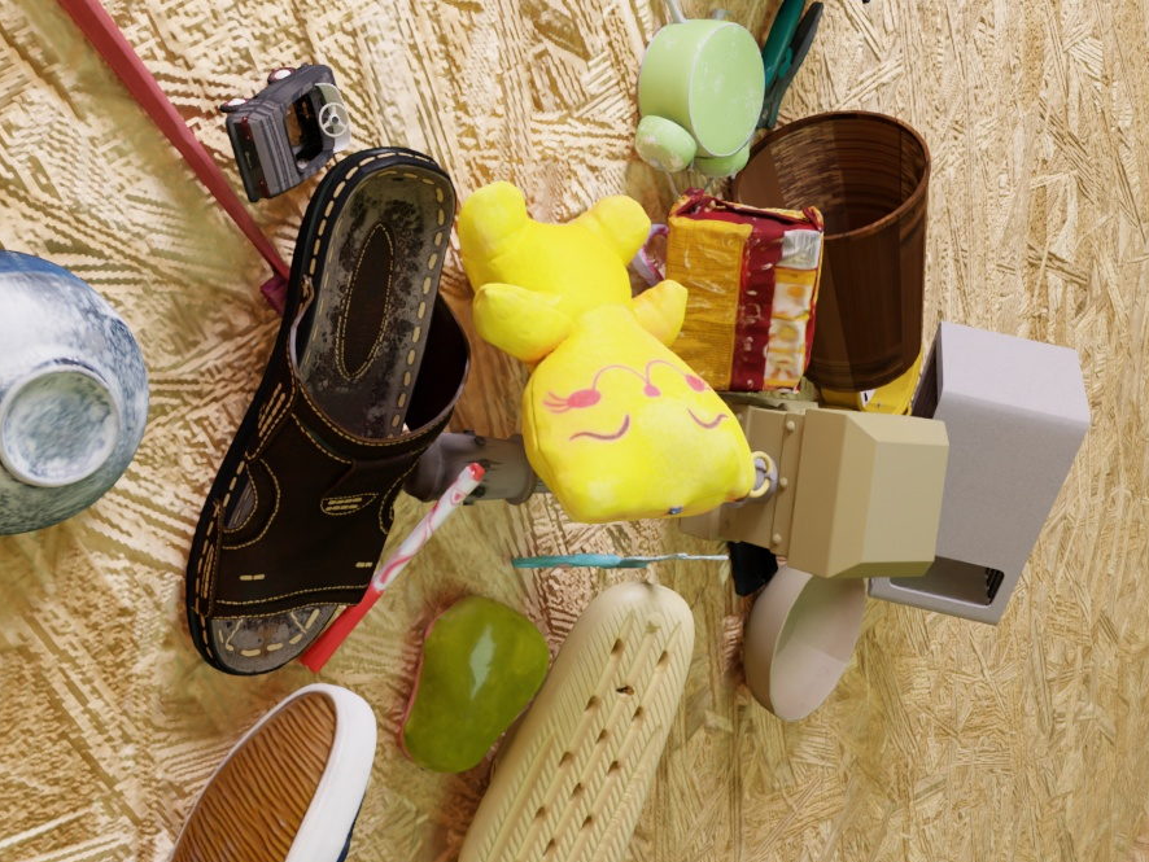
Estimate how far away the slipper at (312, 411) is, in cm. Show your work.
Edges: (432, 157), (255, 674)
Actual size across the view ≈ 25.8 cm
Size in pixels = √((432 − 255)² + (674 − 157)²) = 546 px
Focal length ≈ 1190 px
Depth = focal length × actual size ÷ size in pixels = 1190 × 25.8 ÷ 546 = 56.2 cm
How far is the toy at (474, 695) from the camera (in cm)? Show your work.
Edges: (517, 610), (411, 759)
Actual size across the view ≈ 10.9 cm
Size in pixels = √((517 − 411)² + (759 − 610)²) = 183 px
Depth = focal length × actual size ÷ size in pixels = 1190 × 10.9 ÷ 183 = 70.9 cm
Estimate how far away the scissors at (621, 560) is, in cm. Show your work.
Edges: (511, 560), (727, 560)
Actual size across the view ≈ 13.9 cm
Size in pixels = 727 − 511 = 216 px
Depth = focal length × actual size ÷ size in pixels = 1190 × 13.9 ÷ 216 = 76.6 cm
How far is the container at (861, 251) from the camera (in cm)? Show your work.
Edges: (831, 112), (831, 390)
Actual size across the view ≈ 20.0 cm
Size in pixels = 390 − 112 = 278 px
Depth = focal length × actual size ÷ size in pixels = 1190 × 20.0 ÷ 278 = 85.6 cm
